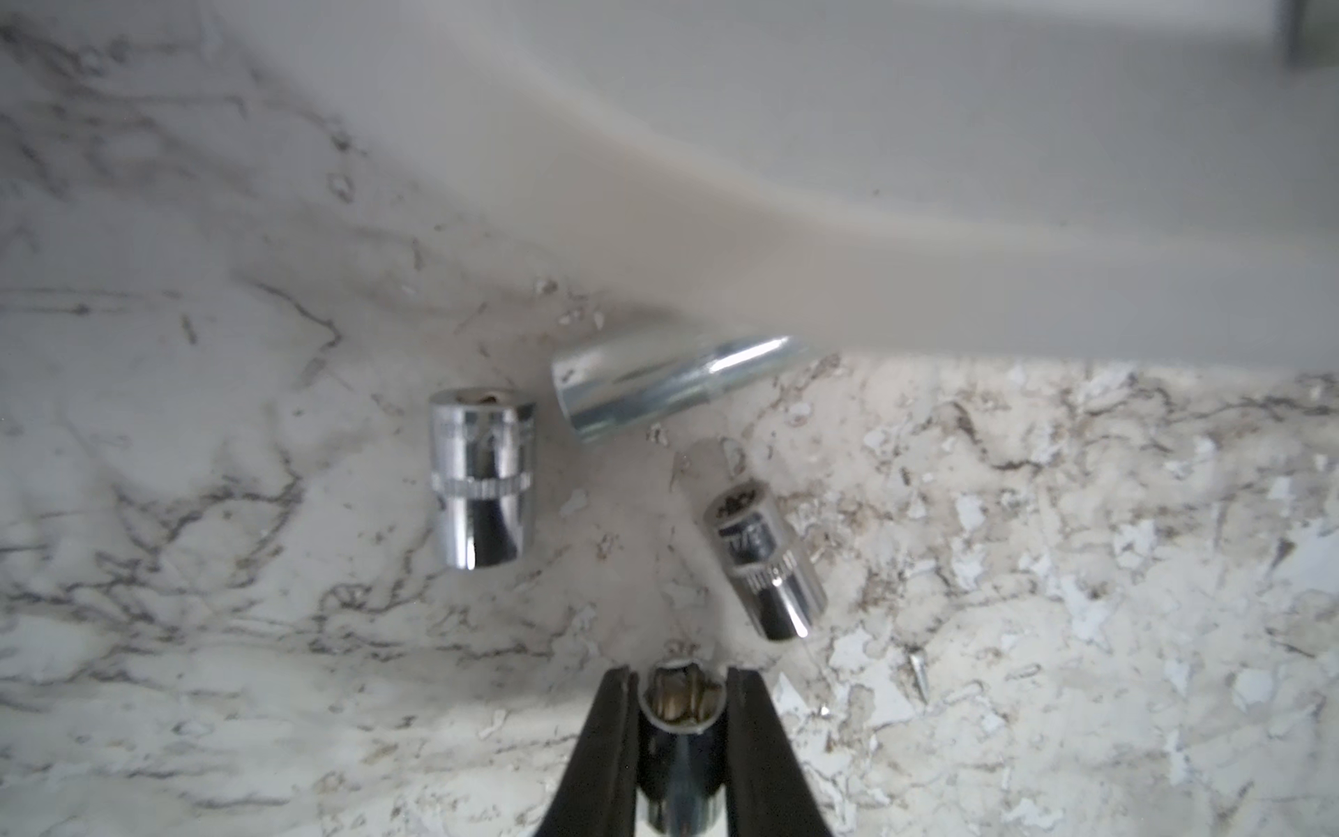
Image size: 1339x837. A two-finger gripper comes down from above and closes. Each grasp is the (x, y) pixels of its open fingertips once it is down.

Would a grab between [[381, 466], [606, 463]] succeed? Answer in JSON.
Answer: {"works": false, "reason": "blocked"}

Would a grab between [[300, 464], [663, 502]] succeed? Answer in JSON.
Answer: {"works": true}

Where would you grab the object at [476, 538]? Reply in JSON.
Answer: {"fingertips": [[398, 263], [549, 629]]}

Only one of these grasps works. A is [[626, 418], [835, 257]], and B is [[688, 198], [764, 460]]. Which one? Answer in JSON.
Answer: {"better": "B", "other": "finger_hits_object"}

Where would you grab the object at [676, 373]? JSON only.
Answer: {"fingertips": [[651, 236], [712, 453]]}

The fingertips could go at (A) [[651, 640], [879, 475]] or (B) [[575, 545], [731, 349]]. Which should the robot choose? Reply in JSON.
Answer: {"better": "A", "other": "misses"}

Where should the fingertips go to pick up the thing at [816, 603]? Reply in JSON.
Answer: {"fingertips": [[681, 608], [845, 506]]}

